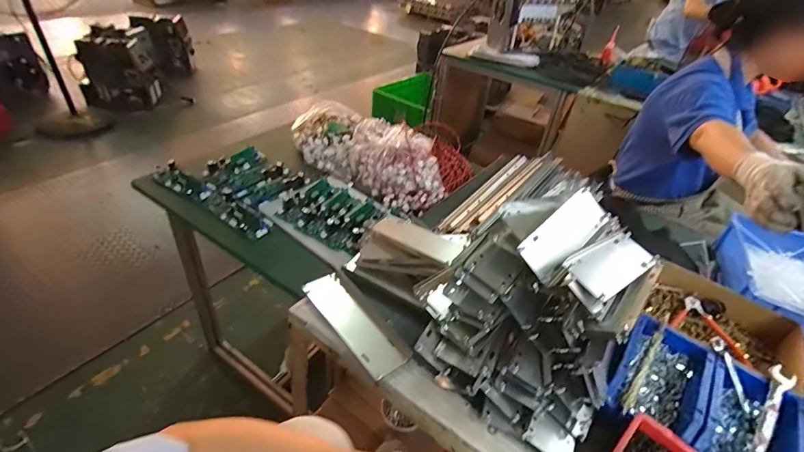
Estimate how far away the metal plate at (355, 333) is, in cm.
59.0
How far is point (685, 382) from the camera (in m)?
0.507
